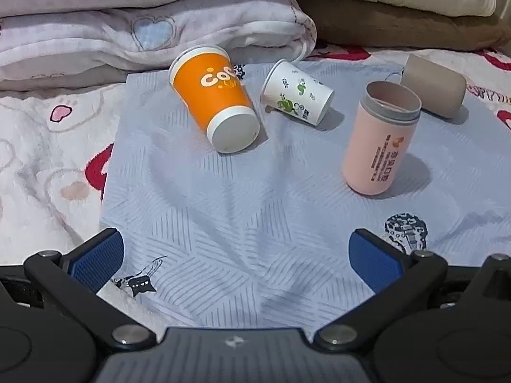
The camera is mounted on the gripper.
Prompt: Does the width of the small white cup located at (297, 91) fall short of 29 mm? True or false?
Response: false

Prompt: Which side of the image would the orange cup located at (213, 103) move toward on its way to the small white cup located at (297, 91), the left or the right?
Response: right

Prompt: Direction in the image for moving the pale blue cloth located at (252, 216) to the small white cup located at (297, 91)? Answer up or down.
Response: up

